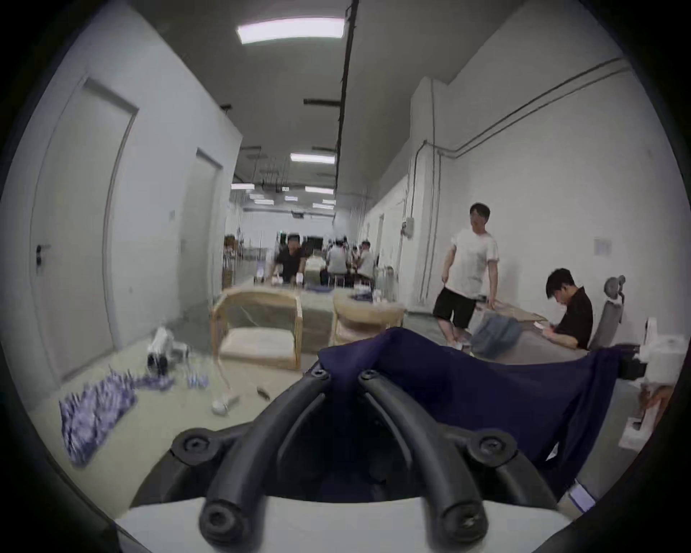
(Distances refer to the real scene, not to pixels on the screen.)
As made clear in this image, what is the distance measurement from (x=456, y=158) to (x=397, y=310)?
11.852ft

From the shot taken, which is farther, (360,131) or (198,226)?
(360,131)

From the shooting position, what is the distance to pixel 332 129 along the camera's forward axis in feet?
17.99

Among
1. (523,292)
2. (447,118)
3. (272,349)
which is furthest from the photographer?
(447,118)

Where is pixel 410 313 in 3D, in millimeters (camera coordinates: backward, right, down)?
(-3801, 1245, 699)

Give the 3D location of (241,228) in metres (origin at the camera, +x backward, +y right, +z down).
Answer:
(-6.616, -3.744, -1.740)

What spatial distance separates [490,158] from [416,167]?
176.0cm

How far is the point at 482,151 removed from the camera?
8.037 feet

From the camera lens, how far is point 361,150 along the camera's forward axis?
6.24 m

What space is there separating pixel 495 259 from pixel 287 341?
1.96m

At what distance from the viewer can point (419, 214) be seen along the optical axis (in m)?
3.63

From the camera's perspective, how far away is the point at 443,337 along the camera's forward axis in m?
2.80

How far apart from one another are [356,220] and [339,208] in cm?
76.9

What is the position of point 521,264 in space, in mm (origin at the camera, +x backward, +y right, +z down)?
(-1846, 2083, -148)

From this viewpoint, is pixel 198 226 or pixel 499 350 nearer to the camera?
pixel 499 350

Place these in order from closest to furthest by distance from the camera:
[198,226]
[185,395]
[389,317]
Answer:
[185,395], [389,317], [198,226]

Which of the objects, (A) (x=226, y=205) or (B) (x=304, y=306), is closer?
(B) (x=304, y=306)

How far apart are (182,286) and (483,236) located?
3.78m

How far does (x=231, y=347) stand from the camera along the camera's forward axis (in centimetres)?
106.6

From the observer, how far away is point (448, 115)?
10.227 ft

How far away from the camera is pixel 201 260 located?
2749mm

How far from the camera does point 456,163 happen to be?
321.0 centimetres

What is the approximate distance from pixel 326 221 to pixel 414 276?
4.27 metres
